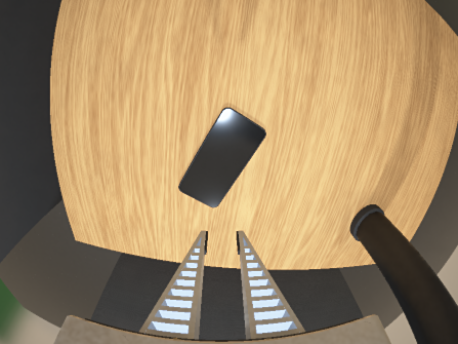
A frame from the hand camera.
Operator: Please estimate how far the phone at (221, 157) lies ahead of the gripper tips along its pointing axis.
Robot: Around 17 centimetres to go.
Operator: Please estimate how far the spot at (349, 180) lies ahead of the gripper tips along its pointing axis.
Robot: Around 18 centimetres to go.
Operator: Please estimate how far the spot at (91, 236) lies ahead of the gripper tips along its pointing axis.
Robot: Around 18 centimetres to go.
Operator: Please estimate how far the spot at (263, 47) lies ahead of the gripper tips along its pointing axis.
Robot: Around 17 centimetres to go.
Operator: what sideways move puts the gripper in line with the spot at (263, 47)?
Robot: 6 centimetres to the right.
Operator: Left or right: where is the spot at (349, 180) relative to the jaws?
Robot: Right, judging by the image.
